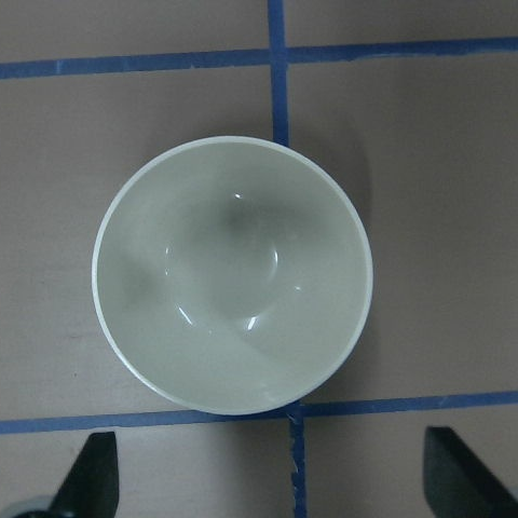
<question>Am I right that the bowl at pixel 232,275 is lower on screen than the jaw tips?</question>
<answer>no</answer>
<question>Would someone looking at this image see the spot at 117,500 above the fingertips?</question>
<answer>no</answer>
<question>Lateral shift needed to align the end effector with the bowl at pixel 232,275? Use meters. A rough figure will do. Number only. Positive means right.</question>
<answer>-0.01</answer>
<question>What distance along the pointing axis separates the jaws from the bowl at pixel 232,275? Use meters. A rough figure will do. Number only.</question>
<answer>0.18</answer>
